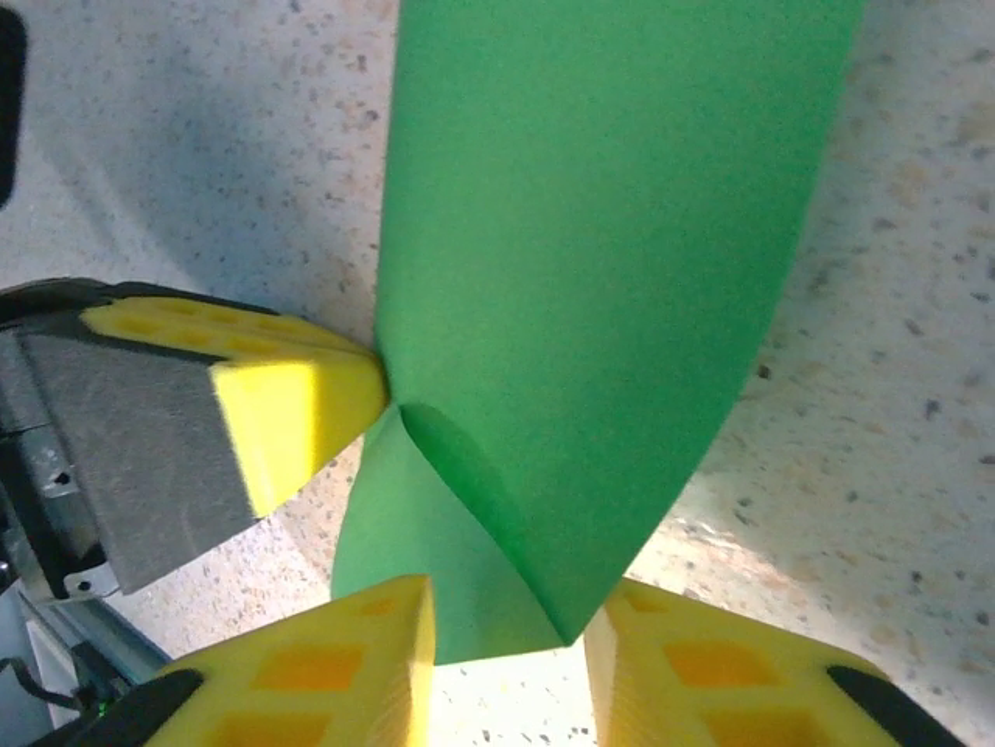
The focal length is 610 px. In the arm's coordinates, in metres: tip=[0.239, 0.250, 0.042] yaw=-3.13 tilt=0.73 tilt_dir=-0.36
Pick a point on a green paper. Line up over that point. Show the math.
Green paper: pixel (602, 162)
Where the gripper would land: (578, 557)
Gap right in the image ~ 0.000 m
Gap up in the image ~ 0.067 m
Image right, in the arm's axes = (cos(yaw), sin(yaw)) = (cos(-3.13), sin(-3.13)) = (-1.000, -0.012)
Image up, in the arm's axes = (-sin(yaw), cos(yaw)) = (0.012, -1.000)
Move = gap right * image right + gap up * image up = 0.000 * (-1.000, -0.012) + 0.067 * (0.012, -1.000) = (0.001, -0.067) m
Target = tip + move = (0.239, 0.250) + (0.001, -0.067) = (0.240, 0.183) m
Length of the move = sqrt(0.001**2 + (-0.067)**2) = 0.067 m
Lined up already (within 0.02 m)? 0.067 >= 0.02, so no
